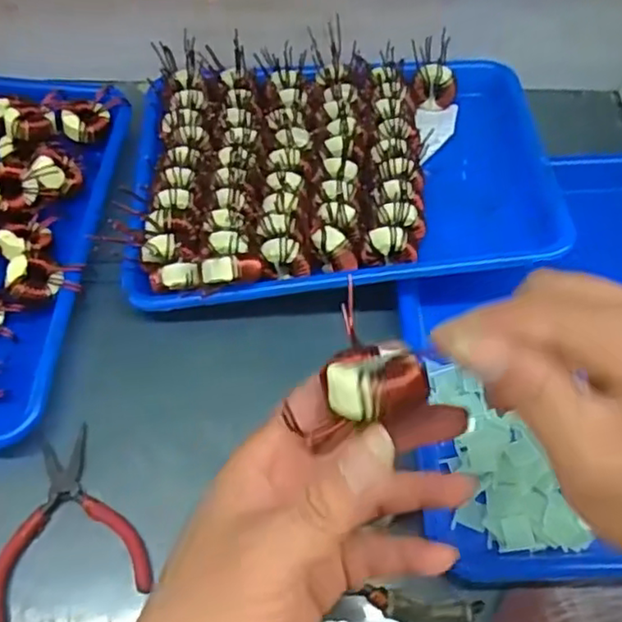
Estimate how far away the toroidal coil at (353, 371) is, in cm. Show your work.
Opposite edges: (309, 447), (417, 353)
True size ≈ 5.8 cm
Size in pixels = √((417 - 309)² + (447 - 353)²) = 143 px
Focal length ≈ 650 px
Depth = focal length · true size / size in pixels = 650 · 5.8 / 143 = 26.4 cm
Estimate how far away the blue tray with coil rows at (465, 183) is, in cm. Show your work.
Opposite edges: (125, 256), (573, 225)
True size ≈ 35.6 cm
Size in pixels = √((573 - 125)² + (256 - 225)²) = 449 px
Depth = focal length · true size / size in pixels = 650 · 35.6 / 449 = 51.5 cm
